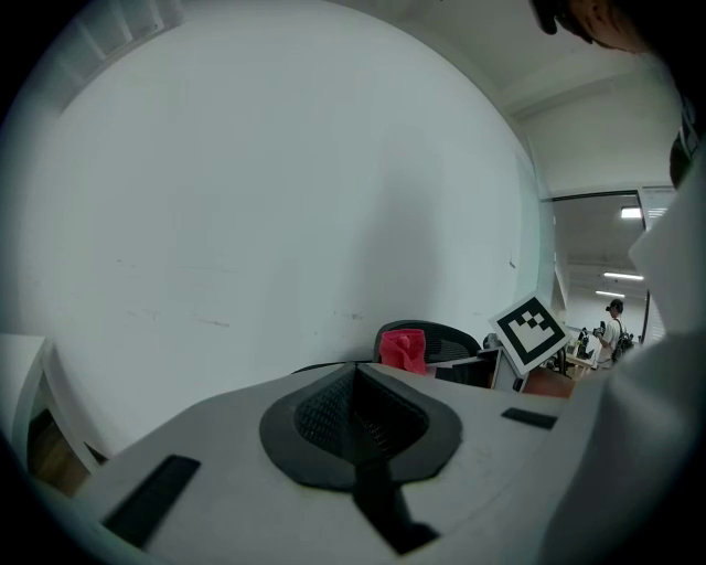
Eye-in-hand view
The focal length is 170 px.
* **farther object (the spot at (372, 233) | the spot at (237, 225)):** The spot at (372, 233)
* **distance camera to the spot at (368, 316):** 371 mm
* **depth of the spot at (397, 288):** 394 mm
